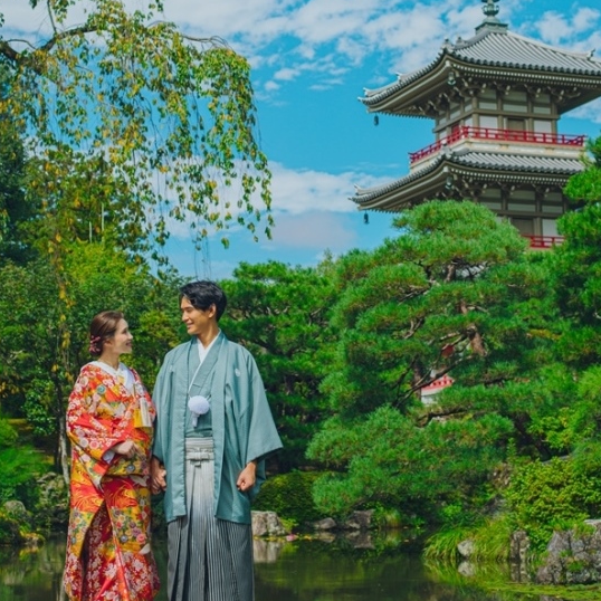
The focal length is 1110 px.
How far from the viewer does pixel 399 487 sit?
42.6 feet

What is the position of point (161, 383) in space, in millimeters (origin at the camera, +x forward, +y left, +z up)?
(4381, 551, -330)

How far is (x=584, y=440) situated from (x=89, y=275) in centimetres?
1235

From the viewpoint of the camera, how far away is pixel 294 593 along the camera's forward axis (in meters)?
9.36

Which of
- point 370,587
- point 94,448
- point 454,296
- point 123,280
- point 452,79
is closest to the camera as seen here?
point 94,448

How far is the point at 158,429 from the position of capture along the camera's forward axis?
14.3 feet

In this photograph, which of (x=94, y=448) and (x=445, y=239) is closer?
(x=94, y=448)

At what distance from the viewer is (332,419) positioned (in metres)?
14.6

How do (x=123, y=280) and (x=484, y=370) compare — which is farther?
(x=123, y=280)

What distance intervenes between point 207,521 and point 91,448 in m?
0.51

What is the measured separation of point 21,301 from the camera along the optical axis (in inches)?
757

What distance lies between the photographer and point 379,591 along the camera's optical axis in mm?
9574

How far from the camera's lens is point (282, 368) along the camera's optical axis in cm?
2011

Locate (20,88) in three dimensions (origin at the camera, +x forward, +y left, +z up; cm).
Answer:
(756, 190, 144)

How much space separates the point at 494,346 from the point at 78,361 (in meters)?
8.95

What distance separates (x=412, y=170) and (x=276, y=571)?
1585 centimetres

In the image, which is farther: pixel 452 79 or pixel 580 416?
pixel 452 79

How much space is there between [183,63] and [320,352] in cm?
1296

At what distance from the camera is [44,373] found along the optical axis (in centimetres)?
2069

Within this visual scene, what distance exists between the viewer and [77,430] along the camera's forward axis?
419cm

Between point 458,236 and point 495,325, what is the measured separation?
1228 millimetres

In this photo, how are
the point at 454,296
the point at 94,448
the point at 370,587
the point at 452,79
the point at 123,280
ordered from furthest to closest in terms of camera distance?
1. the point at 452,79
2. the point at 123,280
3. the point at 454,296
4. the point at 370,587
5. the point at 94,448

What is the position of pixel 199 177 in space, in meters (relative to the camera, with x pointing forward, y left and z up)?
(7.53, 0.69, 0.84)
